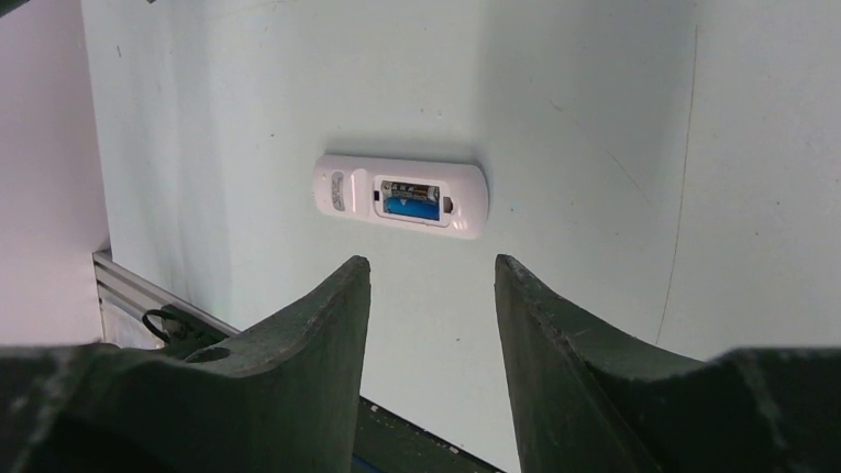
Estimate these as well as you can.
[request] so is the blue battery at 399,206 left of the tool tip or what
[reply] yes
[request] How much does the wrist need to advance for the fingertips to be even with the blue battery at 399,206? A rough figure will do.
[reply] ~11 centimetres
